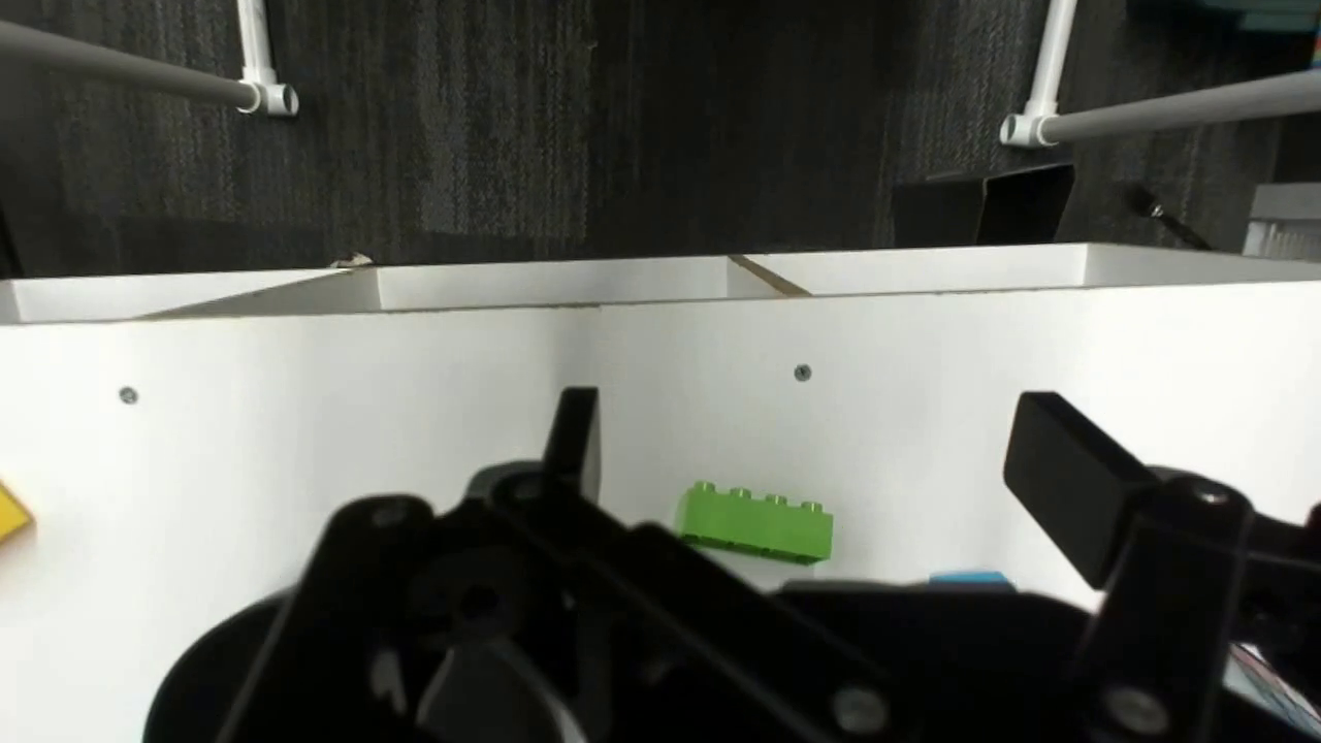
How long is the green brick located at (x=759, y=523) at its longest point in millimetres? Tell me briefly.
Around 66 millimetres, longest side.
Tell me if the green brick located at (x=759, y=523) would slide into a 10 millimetres opening without touching the sides.
nope
Compute the depth of the green brick located at (x=759, y=523) in camera coordinates. Give it in millimetres. Tell me briefly.
315 millimetres.
